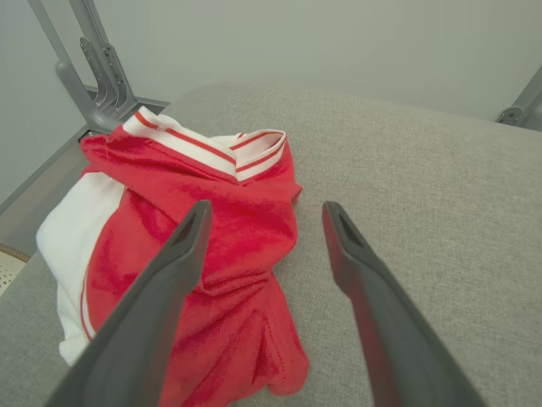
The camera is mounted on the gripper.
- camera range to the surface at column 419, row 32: 19.8 in
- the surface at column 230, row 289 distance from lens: 5.7 in
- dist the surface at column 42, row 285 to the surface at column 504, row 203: 14.9 in
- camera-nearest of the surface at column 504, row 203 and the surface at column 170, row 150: the surface at column 170, row 150
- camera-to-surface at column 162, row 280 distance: 2.9 in
